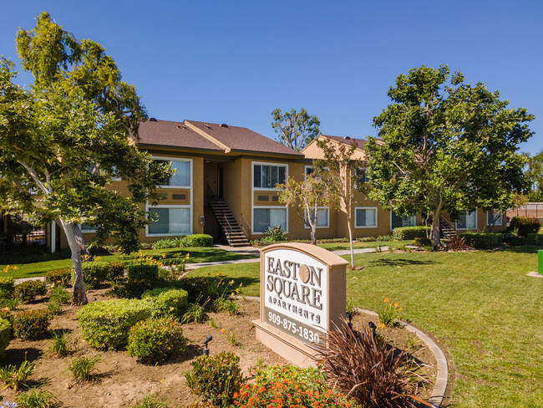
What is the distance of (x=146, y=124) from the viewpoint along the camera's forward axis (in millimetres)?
25469

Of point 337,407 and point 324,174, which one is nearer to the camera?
point 337,407

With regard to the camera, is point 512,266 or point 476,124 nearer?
point 512,266

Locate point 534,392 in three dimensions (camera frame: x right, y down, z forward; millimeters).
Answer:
(3475, 2491, 4531)

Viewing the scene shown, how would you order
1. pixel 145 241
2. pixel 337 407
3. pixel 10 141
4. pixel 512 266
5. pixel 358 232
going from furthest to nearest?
pixel 358 232, pixel 145 241, pixel 512 266, pixel 10 141, pixel 337 407

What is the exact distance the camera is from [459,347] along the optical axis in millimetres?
5977

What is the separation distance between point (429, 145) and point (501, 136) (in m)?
3.50

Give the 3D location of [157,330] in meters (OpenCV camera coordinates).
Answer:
(-1.85, 2.05, 5.56)

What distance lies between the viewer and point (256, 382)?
406cm

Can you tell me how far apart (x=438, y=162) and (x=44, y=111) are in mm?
16011

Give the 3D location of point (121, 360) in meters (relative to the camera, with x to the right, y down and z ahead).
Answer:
(-2.48, 2.59, 5.68)

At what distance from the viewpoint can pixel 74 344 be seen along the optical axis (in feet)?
20.3

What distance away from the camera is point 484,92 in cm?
1878

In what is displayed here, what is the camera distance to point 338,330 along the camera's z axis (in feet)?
16.0

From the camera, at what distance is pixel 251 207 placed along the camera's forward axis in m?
25.5

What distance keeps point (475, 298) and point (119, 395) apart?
28.6 feet

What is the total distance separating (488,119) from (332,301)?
17990 mm

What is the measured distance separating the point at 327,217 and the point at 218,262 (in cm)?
1447

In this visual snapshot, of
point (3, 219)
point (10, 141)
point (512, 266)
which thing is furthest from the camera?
point (3, 219)

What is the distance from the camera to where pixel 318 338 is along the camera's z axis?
17.0ft

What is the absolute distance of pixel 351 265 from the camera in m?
13.8

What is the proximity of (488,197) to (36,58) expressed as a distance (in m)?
23.3

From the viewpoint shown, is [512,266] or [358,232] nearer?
[512,266]
